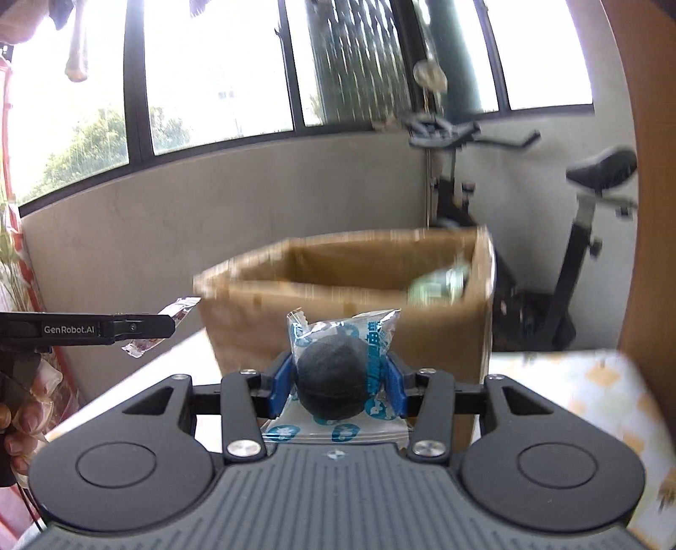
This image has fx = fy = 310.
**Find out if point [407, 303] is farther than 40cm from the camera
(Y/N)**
N

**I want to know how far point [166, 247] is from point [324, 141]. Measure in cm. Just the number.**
79.9

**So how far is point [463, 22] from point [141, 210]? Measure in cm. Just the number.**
178.6

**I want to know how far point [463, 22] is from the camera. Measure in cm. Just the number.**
114.0

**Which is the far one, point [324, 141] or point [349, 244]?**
point [324, 141]

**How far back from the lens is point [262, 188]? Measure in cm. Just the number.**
123.3

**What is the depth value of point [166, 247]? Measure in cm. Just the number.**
112.5

